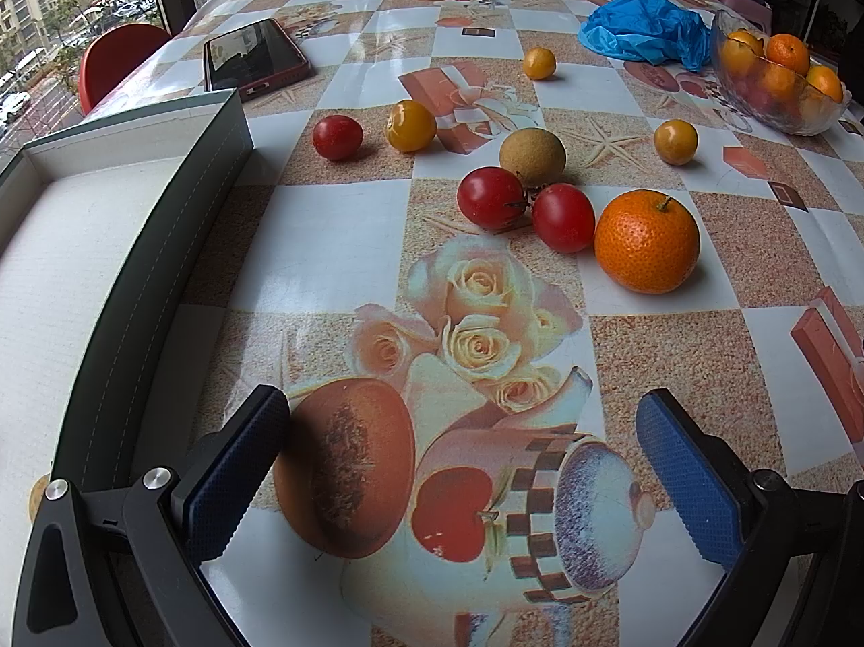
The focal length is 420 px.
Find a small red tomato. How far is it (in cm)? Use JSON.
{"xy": [563, 216], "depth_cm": 14.1}
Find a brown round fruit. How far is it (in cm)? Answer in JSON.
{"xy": [530, 152], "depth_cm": 15.9}
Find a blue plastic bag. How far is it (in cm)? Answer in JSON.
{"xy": [638, 25], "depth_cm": 26.4}
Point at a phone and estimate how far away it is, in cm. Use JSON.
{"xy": [256, 58], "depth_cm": 26.0}
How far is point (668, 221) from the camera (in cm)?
12.4
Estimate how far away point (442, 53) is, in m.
0.265
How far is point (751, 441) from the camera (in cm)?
10.4
